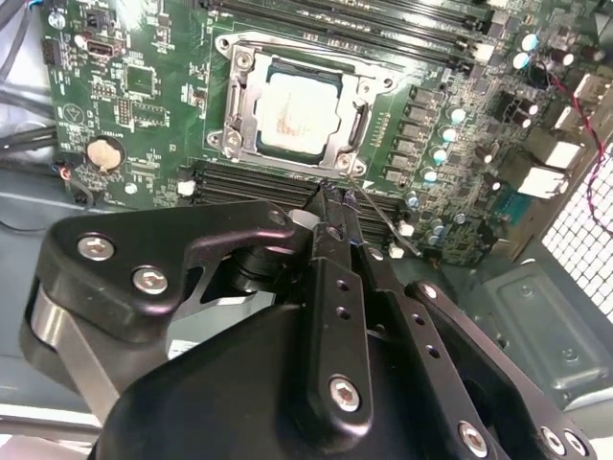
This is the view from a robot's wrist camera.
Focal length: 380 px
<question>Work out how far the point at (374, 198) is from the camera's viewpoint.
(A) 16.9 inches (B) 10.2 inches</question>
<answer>B</answer>
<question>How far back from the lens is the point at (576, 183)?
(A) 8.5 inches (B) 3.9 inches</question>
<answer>A</answer>
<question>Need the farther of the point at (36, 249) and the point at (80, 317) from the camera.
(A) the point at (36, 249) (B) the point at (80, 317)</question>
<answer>A</answer>
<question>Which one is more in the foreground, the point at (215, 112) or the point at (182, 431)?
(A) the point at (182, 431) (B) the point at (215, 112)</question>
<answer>A</answer>
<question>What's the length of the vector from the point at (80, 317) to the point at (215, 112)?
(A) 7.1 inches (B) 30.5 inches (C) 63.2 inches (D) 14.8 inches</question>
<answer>A</answer>
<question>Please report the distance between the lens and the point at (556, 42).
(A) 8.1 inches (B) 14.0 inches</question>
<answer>A</answer>
